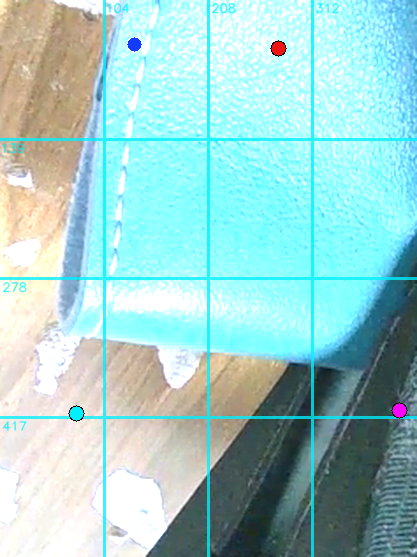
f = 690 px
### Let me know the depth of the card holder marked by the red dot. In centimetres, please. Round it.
Approx. 8 cm

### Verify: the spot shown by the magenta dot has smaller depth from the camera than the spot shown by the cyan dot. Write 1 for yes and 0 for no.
1

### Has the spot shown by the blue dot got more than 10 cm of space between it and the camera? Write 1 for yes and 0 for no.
0

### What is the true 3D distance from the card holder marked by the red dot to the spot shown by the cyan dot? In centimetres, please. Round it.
Approx. 9 cm

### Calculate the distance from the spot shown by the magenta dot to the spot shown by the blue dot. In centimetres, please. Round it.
Approx. 5 cm

